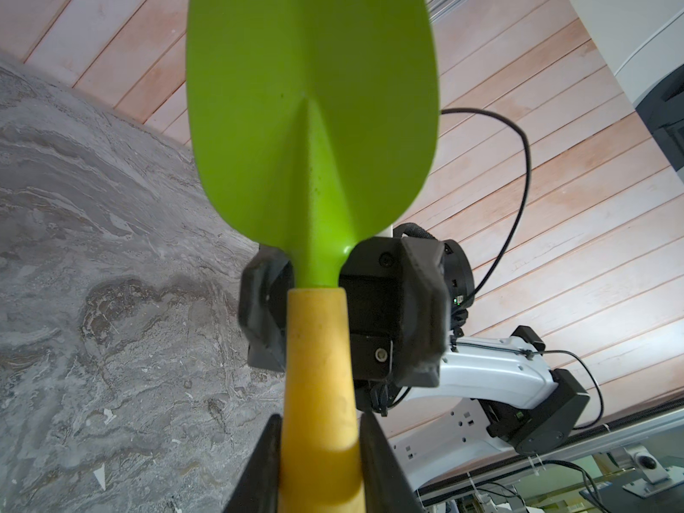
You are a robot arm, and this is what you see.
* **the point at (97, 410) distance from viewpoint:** 263 mm.
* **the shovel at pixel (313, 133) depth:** 92 mm.
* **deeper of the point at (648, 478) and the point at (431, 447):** The point at (648, 478).
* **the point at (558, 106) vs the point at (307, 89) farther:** The point at (558, 106).
